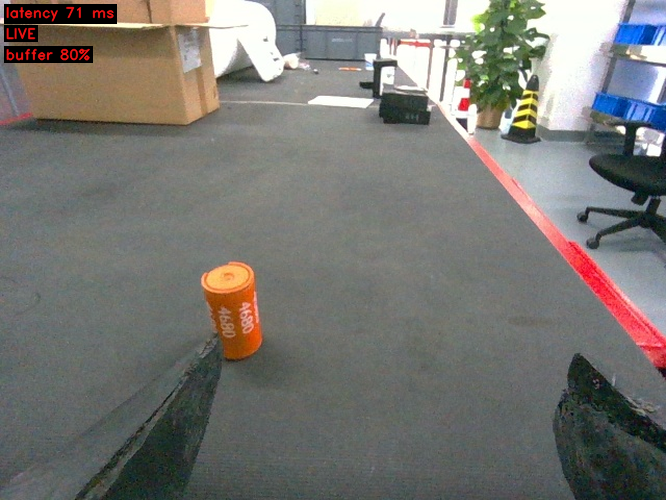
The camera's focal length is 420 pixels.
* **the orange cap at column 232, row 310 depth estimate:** 0.362 metres.
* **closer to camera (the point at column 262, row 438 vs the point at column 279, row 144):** The point at column 262, row 438.
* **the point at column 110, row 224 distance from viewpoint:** 0.631 metres.
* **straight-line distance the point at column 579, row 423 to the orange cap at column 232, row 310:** 0.309 metres.
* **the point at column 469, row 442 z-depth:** 0.328 metres.
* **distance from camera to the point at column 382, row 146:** 1.031 metres.
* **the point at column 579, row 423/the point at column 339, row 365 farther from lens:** The point at column 339, row 365.
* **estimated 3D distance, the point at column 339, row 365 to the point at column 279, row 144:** 0.757 metres.
